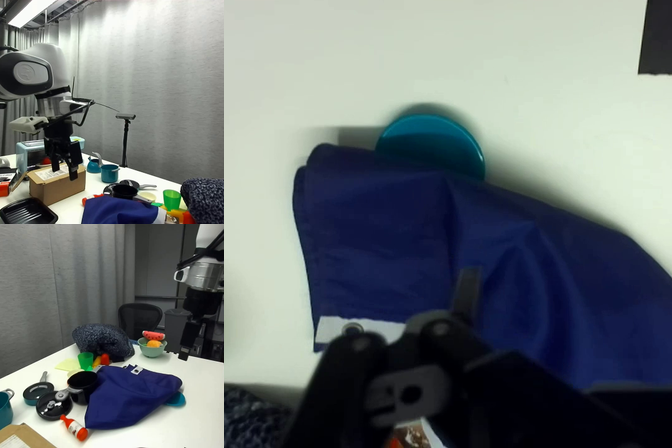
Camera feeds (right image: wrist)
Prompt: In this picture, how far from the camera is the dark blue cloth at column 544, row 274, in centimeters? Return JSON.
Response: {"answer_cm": 38.2}

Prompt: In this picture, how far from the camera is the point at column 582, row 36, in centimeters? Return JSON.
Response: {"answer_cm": 35.6}

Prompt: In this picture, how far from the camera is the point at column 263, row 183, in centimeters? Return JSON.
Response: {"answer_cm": 47.4}

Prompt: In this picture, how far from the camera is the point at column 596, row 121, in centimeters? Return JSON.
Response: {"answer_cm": 38.1}

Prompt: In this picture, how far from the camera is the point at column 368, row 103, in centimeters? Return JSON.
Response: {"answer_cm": 41.7}

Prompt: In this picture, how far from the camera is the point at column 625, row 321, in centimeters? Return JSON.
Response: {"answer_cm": 39.2}

